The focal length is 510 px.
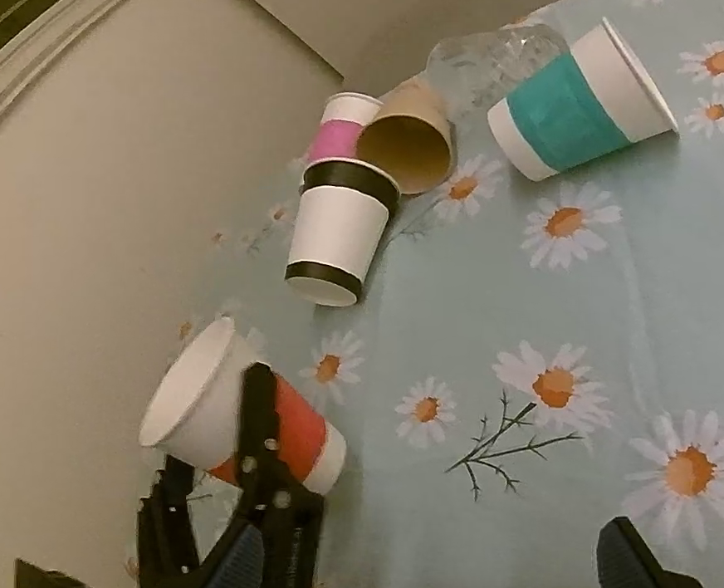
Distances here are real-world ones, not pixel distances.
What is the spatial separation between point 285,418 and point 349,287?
0.131 metres

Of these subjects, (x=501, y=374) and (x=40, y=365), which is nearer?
(x=501, y=374)

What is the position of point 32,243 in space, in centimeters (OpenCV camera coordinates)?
(-60.7, -12.3, 79.7)

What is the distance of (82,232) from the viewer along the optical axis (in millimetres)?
883

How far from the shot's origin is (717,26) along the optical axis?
10.07 inches

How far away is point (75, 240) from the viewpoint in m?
0.865

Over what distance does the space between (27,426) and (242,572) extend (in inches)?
32.03

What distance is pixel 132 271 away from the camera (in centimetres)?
94.2

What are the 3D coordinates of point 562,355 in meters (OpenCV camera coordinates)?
(0.092, 0.026, 0.221)

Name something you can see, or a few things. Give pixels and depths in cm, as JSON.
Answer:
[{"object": "table", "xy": [723, 359], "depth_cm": 16.3}]

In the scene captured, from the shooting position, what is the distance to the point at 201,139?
46.54 inches

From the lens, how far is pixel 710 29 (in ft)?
0.850

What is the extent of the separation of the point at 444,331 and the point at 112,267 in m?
0.825

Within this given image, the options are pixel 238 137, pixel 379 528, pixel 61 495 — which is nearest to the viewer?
pixel 379 528

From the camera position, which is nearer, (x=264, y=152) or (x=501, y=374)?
(x=501, y=374)

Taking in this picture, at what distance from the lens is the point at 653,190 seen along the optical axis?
231 mm

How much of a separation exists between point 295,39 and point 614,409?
1726 millimetres

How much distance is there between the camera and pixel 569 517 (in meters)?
0.176
